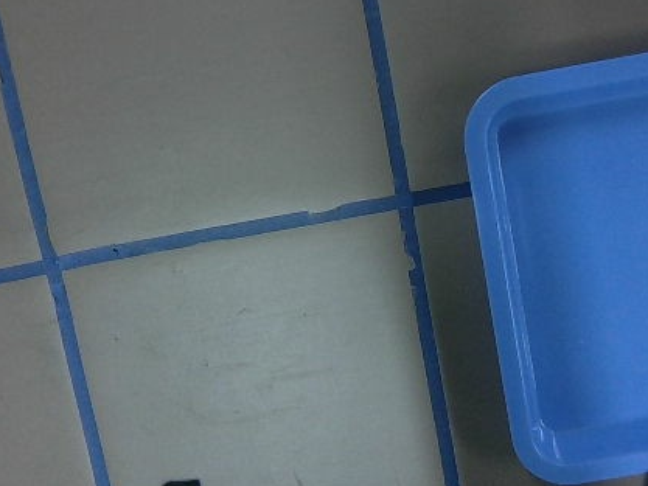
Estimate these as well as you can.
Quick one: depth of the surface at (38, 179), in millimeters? The camera is 491 mm from the surface at (38, 179).
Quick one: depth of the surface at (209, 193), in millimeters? The camera is 485 mm from the surface at (209, 193).
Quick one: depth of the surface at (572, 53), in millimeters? The camera is 458 mm from the surface at (572, 53).
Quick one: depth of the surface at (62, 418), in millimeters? The camera is 512 mm from the surface at (62, 418).
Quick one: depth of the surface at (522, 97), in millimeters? The camera is 432 mm from the surface at (522, 97).
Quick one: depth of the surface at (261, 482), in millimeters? The camera is 510 mm from the surface at (261, 482).
